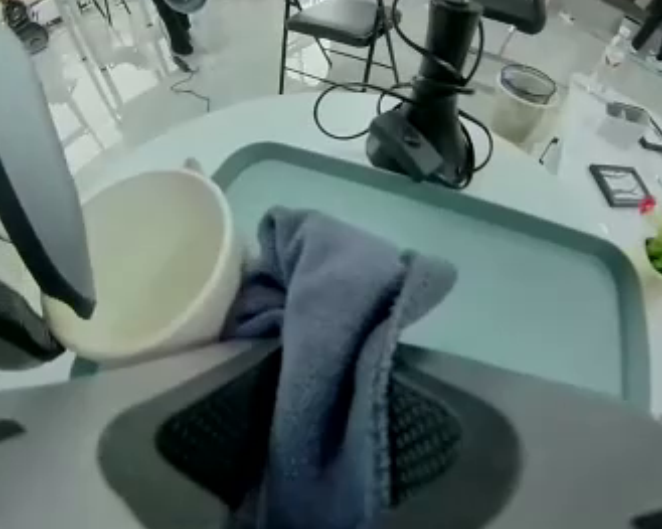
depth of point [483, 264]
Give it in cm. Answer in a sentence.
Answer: The camera sees point [483, 264] at a depth of 20.8 centimeters.
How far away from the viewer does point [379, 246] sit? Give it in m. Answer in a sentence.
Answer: The range from the camera to point [379, 246] is 0.103 meters.
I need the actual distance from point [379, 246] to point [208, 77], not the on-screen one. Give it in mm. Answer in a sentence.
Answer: As the crow flies, point [379, 246] to point [208, 77] is 1863 millimeters.
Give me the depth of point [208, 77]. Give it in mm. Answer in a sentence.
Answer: From where the picture was taken, point [208, 77] is about 1450 millimeters away.
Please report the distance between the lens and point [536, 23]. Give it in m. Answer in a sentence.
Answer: In this image, the depth of point [536, 23] is roughly 0.940 meters.
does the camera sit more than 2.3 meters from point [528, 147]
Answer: No.
